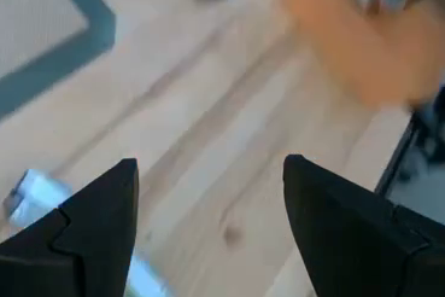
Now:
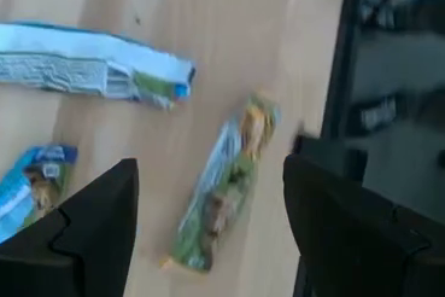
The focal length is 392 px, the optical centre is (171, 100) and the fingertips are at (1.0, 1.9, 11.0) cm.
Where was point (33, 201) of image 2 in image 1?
out of view
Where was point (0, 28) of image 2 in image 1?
[50, 187]
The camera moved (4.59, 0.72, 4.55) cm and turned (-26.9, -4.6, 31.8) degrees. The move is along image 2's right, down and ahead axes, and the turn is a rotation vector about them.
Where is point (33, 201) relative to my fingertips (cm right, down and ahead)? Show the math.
Same point in image 1: out of view, so can't triangulate
Depth by eye ≈ 21.8 cm
Right of the camera = (x - centre x) × depth / focal length = (33 - 171) × 21.8 / 392 = -7.7 cm
Down from the camera = (y - centre y) × depth / focal length = (201 - 100) × 21.8 / 392 = 5.6 cm
From the fingertips = (right, down, depth) - fingertips = (-7.7, 5.6, 21.8) - (1.0, 1.9, 11.0) = (-8.7, 3.7, 10.8) cm
Between the fingers? no
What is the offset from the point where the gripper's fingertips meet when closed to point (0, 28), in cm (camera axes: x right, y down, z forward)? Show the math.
Same point in image 1: (50, 187)
Lens distortion: small
Without the rotation = (50, 187) rotated by (26.9, 4.6, -31.8) degrees = (97, 50)
Shift in x = 97 - 0 = 97 px
Pixels from centre = 97 - 171 = -74 px
Depth = (focal length × move right - pixels from centre × move ahead) / shift = (392 × 4.59 - (-74) × 4.55) / 97 = (1799.28 - (-336.7)) / 97 = 2135.98 / 97 = 22.0 cm
Right of the camera = (x - centre x) × depth / focal length = (0 - 171) × 22.0 / 392 = -9.6 cm
Down from the camera = (y - centre y) × depth / focal length = (28 - 100) × 22.0 / 392 = -4.0 cm
From the fingertips = (right, down, depth) - fingertips = (-9.6, -4.0, 22.0) - (1.0, 1.9, 11.0) = (-10.6, -5.9, 11.0) cm
Between the fingers? no
